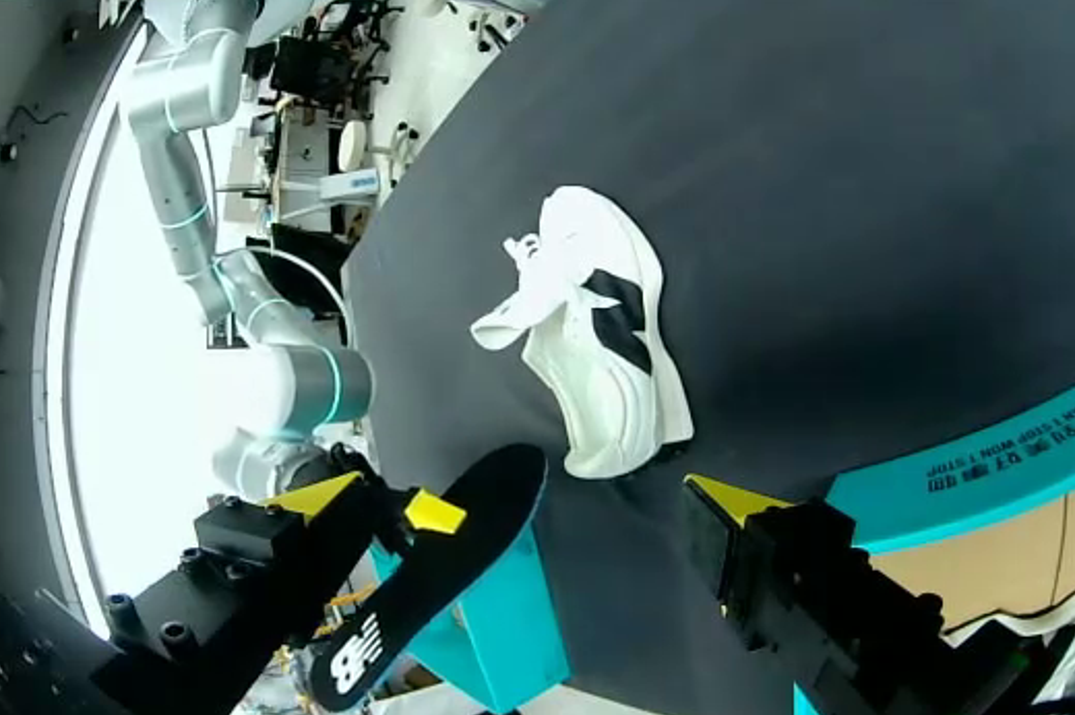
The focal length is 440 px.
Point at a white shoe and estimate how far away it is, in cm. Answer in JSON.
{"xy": [586, 298], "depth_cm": 37.0}
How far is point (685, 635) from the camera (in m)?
0.365
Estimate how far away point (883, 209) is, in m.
0.239
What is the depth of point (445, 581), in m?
0.243
